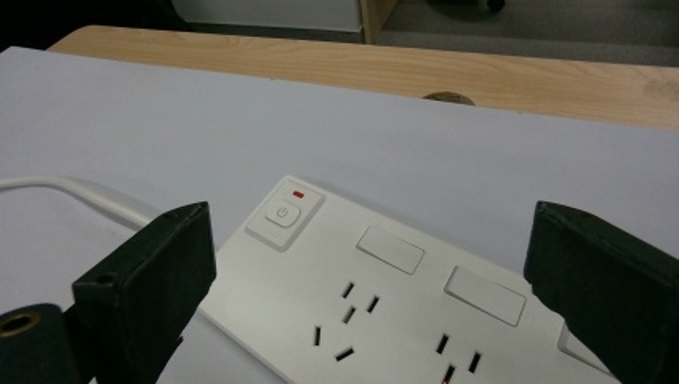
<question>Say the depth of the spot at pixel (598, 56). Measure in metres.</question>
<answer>1.227 m</answer>
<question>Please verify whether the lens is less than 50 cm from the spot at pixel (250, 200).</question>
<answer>Yes</answer>
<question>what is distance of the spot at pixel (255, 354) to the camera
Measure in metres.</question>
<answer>0.144 m</answer>
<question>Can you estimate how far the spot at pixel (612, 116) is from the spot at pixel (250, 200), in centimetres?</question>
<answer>26.1 cm</answer>
